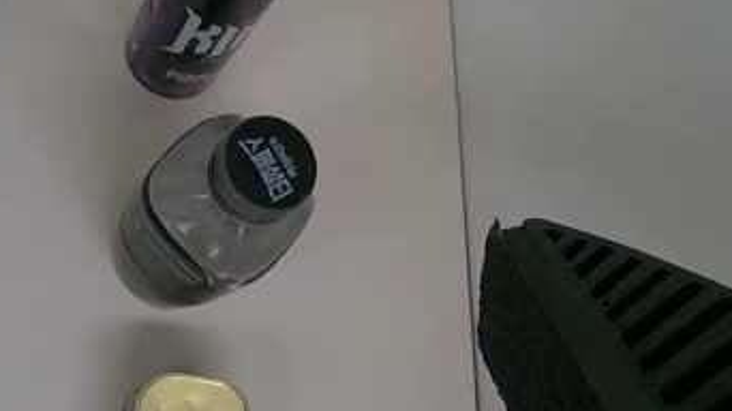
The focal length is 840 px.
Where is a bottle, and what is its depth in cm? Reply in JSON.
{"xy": [221, 206], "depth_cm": 33.0}
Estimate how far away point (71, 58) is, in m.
0.481
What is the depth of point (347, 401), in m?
0.480
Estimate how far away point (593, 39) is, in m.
0.450
